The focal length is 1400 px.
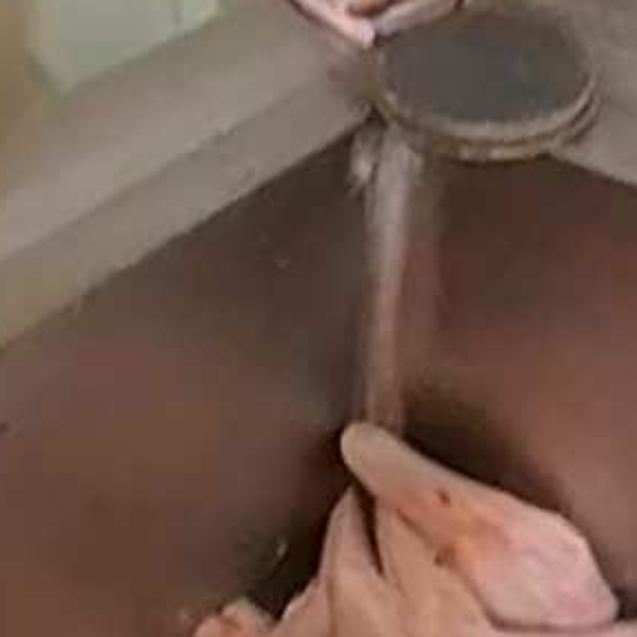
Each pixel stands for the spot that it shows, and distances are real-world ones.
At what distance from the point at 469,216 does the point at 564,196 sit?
0.131ft

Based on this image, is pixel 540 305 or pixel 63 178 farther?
pixel 540 305

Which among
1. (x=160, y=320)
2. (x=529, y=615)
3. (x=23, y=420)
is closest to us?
(x=23, y=420)

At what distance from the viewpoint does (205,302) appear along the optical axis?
511mm

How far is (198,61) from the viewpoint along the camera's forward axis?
553 mm

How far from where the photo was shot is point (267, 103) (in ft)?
1.776

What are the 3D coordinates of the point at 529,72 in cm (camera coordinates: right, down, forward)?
(8.0, -9.3, 54.1)

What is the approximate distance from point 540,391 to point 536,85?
0.140 metres

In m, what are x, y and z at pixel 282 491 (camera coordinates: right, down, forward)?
(-0.015, 0.075, 0.601)

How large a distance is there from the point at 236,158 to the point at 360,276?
9.5cm

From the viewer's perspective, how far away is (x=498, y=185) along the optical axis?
0.584 metres

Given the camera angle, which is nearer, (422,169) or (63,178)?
(63,178)

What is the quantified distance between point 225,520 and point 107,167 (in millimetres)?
164

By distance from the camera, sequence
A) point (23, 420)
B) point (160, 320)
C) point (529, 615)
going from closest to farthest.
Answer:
point (23, 420)
point (160, 320)
point (529, 615)

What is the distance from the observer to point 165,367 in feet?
1.660

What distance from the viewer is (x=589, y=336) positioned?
598 millimetres

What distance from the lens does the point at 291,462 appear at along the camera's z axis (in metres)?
0.600

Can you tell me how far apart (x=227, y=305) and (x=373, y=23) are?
13.2 cm

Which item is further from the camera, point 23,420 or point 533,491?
point 533,491

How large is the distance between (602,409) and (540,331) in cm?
4.3

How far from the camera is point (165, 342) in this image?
1.637 feet

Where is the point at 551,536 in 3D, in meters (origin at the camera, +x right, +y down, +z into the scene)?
(0.100, 0.093, 0.594)

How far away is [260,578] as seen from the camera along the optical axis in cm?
60.9
